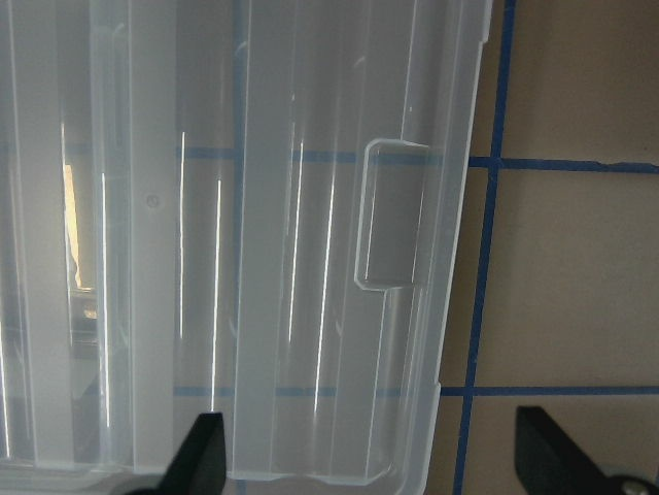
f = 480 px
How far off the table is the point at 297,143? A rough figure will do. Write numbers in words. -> zero centimetres
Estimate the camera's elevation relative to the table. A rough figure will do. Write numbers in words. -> forty-five centimetres
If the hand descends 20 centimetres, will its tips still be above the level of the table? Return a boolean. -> true
